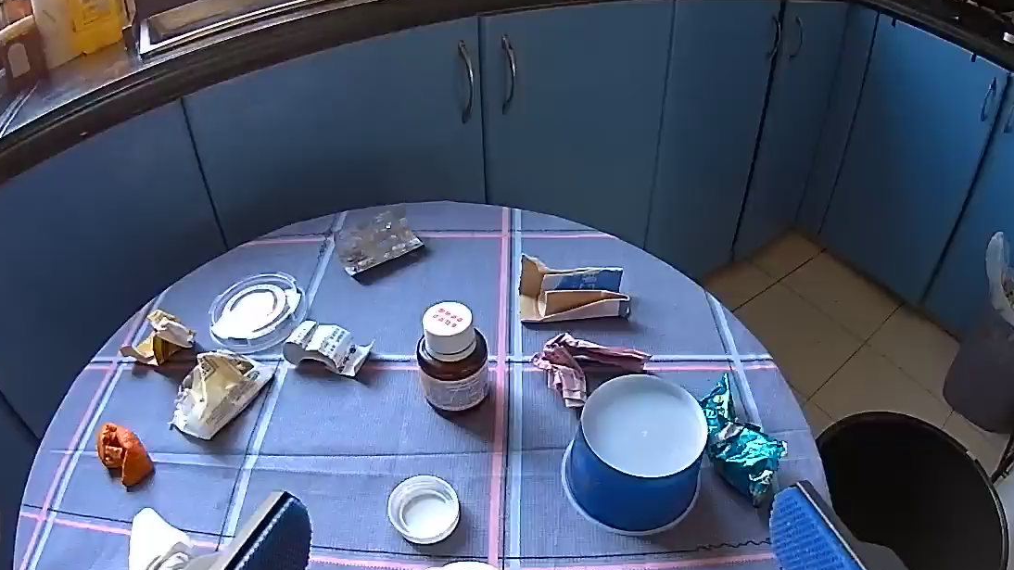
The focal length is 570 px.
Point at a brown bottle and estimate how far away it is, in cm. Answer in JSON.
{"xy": [452, 369], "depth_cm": 33.8}
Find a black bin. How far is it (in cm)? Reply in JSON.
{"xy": [911, 497], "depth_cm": 47.0}
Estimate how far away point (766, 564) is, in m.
0.288
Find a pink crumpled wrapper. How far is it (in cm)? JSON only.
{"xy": [582, 364], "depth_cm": 39.8}
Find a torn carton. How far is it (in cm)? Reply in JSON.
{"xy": [573, 293], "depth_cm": 42.0}
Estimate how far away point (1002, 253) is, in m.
0.935
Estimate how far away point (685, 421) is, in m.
0.303
